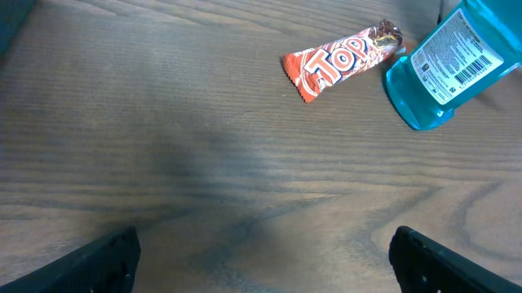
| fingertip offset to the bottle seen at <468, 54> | Right by 16.3 centimetres, up by 4.7 centimetres, forward by 14.8 centimetres. |
